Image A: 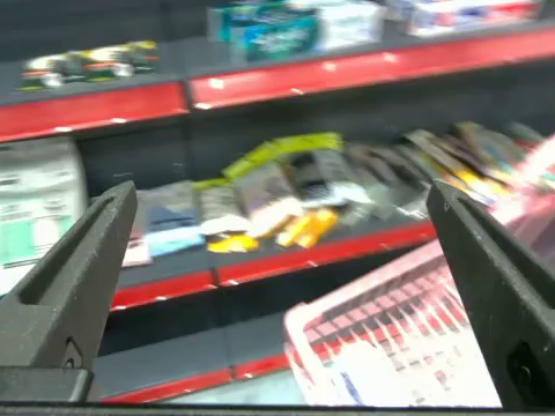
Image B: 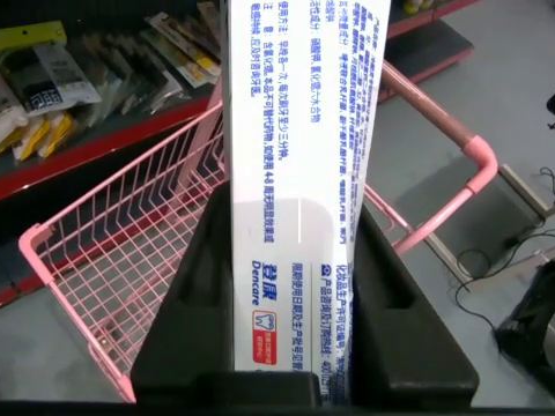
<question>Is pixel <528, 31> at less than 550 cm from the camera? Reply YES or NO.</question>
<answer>YES</answer>
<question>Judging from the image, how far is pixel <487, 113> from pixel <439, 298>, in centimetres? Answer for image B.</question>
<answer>127.2 cm</answer>
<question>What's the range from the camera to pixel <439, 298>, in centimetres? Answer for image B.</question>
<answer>146.3 cm</answer>
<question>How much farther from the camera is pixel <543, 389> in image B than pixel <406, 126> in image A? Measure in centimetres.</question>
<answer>37.1 cm</answer>
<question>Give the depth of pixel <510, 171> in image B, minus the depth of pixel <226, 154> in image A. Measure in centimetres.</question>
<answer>94.0 cm</answer>
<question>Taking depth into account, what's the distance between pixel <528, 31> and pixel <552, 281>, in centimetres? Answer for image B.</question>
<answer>204.6 cm</answer>
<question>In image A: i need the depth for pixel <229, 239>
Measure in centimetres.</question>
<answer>82.3 cm</answer>
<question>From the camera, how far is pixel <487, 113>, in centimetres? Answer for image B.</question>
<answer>221.3 cm</answer>
